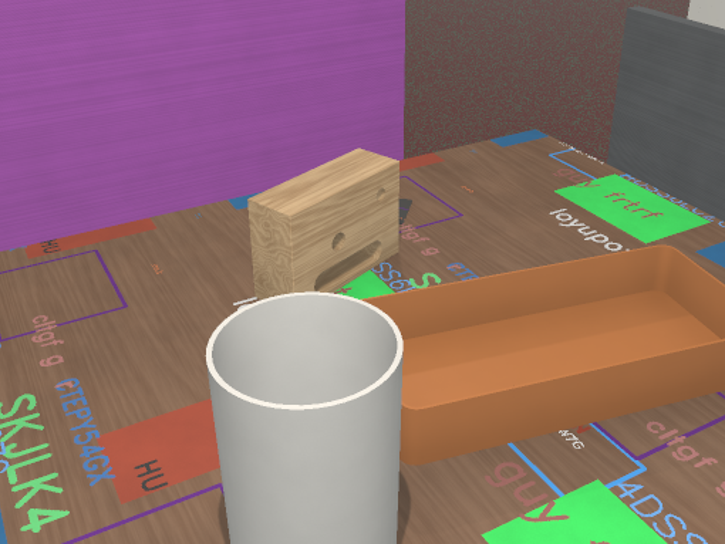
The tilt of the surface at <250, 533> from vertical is 1°.
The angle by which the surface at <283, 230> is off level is 90°.
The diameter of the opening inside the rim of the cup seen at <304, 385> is 8.7 cm.
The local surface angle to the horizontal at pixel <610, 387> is 90°.
